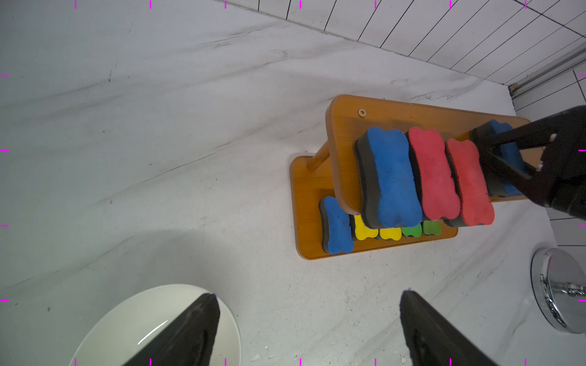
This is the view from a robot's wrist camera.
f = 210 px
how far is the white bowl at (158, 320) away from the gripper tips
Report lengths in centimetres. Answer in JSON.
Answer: {"result_cm": 20.8}
